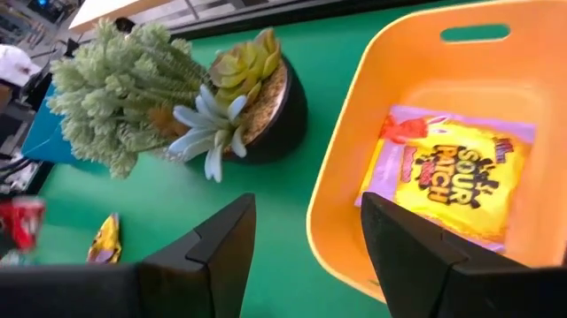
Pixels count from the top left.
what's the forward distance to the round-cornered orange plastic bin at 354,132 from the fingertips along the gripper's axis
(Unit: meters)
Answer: Something like 0.080m.
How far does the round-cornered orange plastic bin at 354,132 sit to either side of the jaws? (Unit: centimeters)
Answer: Around 3.3cm right.
